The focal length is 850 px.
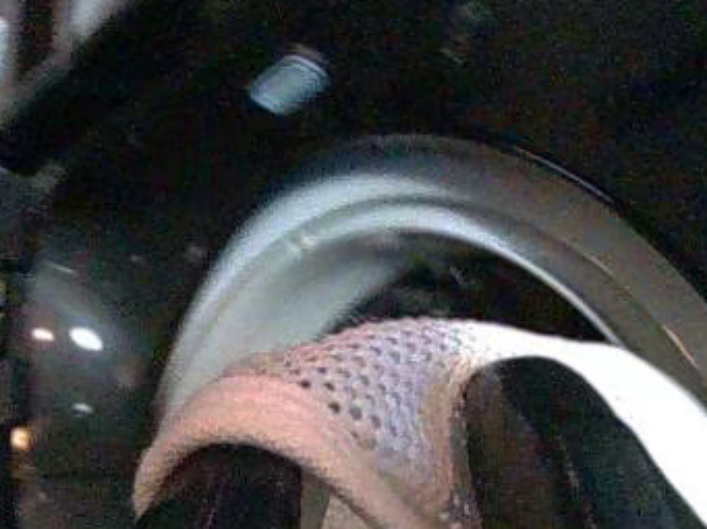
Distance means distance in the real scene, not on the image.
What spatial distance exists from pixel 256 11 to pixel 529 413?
1.098 feet

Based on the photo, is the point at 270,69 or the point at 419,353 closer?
the point at 419,353

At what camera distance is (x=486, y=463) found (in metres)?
0.09

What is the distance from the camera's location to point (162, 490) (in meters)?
0.07

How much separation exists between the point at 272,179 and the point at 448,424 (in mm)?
363

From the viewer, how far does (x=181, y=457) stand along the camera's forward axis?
79 millimetres

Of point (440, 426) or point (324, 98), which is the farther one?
point (324, 98)

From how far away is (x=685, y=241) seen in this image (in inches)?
11.95

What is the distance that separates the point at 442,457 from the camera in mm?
91

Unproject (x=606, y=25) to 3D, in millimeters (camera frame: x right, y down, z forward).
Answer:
(89, -83, 305)

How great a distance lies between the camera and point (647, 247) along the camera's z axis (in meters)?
0.28

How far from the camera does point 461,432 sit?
0.308ft

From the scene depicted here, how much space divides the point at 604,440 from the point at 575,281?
0.23 meters

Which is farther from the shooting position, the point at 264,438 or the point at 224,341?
the point at 224,341

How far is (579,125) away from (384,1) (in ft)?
0.33

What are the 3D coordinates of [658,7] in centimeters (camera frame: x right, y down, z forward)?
(10.1, -8.5, 28.8)

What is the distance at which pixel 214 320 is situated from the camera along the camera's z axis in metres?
0.44

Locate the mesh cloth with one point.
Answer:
(359, 413)
